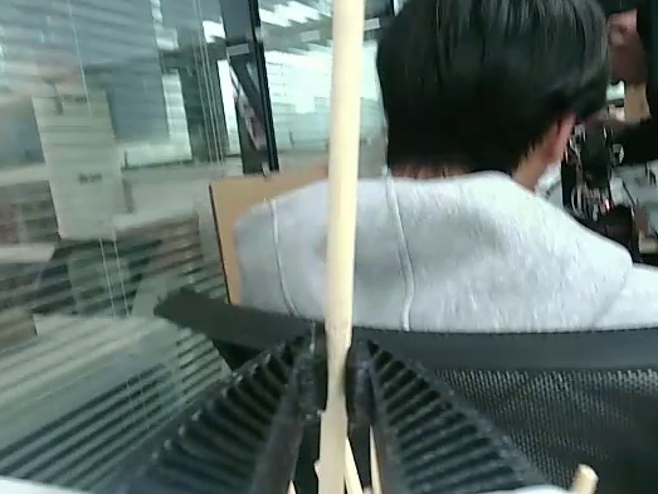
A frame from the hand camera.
The distance between the camera and the spot at pixel x=511, y=383 comes out to 14.9 inches.
The estimated depth of the spot at pixel x=557, y=411 from the camera is 15.2 inches.
The estimated depth of the spot at pixel x=464, y=449 from the camera is 3.6 inches.
distance from the spot at pixel x=598, y=332 to the spot at pixel x=365, y=250 is roughly 7.2 inches
Ranking the spot at pixel x=365, y=250 and the spot at pixel x=198, y=461 by depth, the farther comes out as the spot at pixel x=365, y=250.
The depth of the spot at pixel x=573, y=424 is 15.4 inches.
Measured from the camera, the spot at pixel x=598, y=332 is 12.5 inches away.
